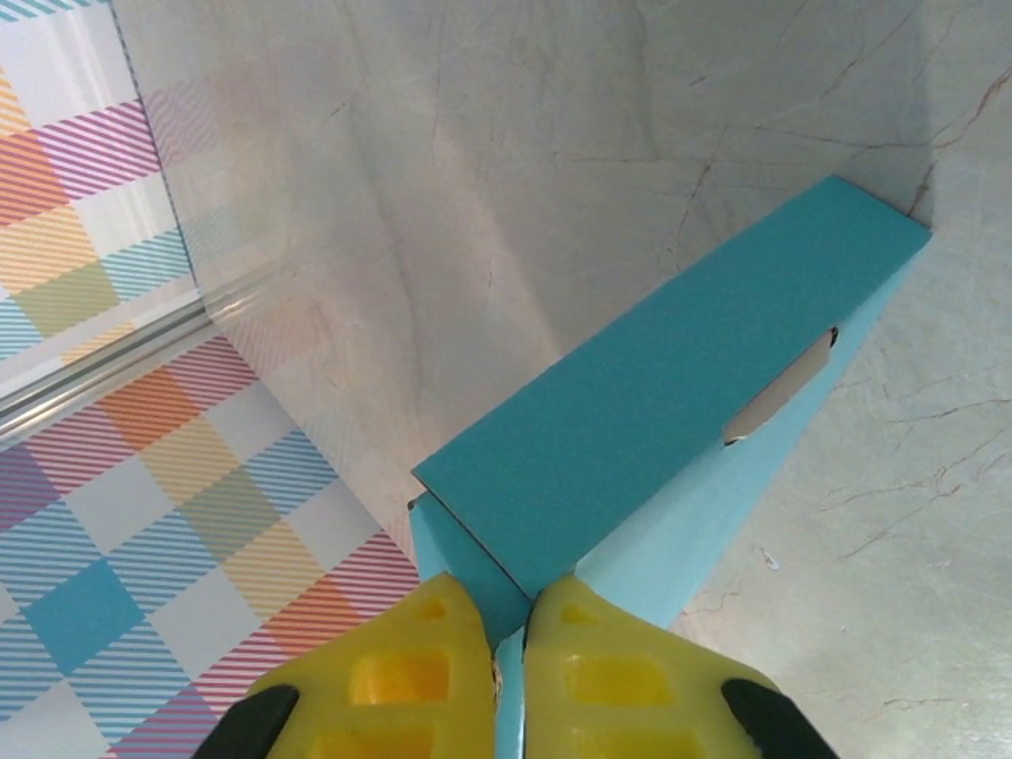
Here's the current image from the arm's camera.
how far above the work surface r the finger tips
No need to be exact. 130 mm
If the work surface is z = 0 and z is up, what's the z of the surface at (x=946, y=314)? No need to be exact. 0 mm
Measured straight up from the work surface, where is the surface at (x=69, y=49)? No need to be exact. 29 mm
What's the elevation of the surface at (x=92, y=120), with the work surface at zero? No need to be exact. 33 mm
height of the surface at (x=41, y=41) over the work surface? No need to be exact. 45 mm
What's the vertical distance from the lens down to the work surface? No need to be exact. 156 mm
